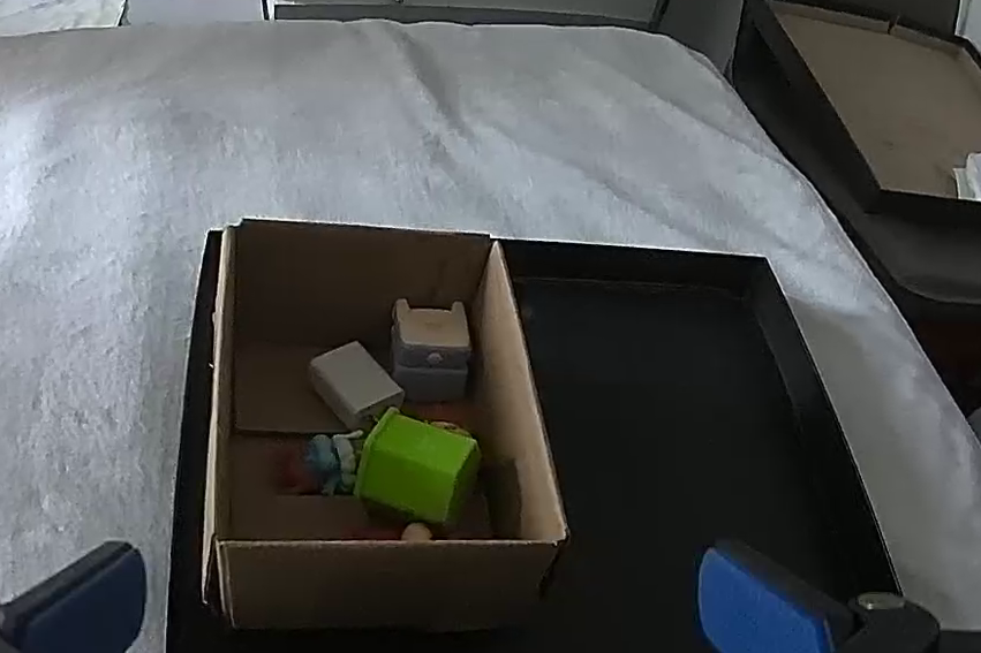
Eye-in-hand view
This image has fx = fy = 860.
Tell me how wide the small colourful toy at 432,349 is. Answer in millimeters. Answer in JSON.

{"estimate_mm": 41}

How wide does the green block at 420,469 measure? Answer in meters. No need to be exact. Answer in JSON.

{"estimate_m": 0.05}

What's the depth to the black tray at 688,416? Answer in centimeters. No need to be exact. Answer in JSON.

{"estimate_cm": 49}

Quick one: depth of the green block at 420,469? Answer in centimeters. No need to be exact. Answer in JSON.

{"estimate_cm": 37}

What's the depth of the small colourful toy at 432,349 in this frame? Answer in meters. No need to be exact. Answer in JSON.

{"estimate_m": 0.44}

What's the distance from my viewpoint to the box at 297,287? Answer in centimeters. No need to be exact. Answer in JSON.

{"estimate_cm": 45}

